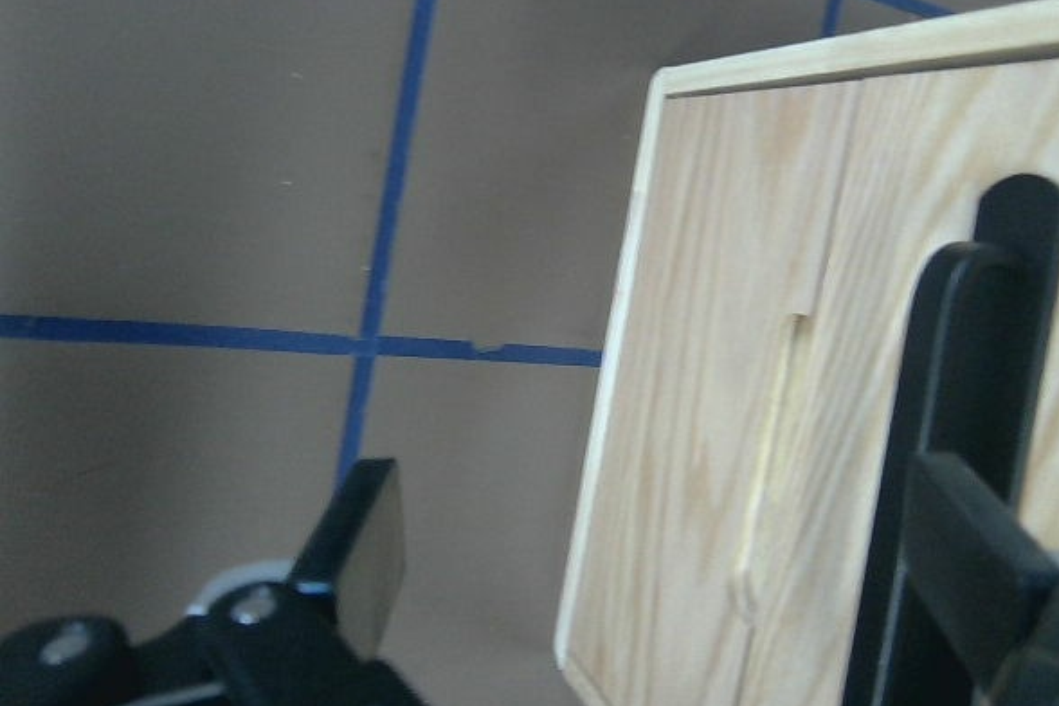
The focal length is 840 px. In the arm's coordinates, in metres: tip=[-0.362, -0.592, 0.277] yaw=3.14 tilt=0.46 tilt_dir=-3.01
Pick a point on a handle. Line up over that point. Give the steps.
Handle: pixel (957, 373)
Spot straight below the gripper: (378, 290)
Gap right in the image ≈ 0.105 m
Gap up in the image ≈ 0.002 m
Image right, in the arm's axes = (cos(yaw), sin(yaw)) = (cos(3.14), sin(3.14)) = (-1.000, 0.002)
Image up, in the arm's axes = (-sin(yaw), cos(yaw)) = (-0.002, -1.000)
Move = gap right · image right + gap up · image up = 0.105 · (-1.000, 0.002) + 0.002 · (-0.002, -1.000) = (-0.105, -0.002) m
Goal = tip + move = (-0.362, -0.592) + (-0.105, -0.002) = (-0.467, -0.594) m
Length of the move = √((-0.105)² + (-0.002)²) = 0.105 m
Lined up before moving (within 0.02 m)? 0.105 ≥ 0.02, so no
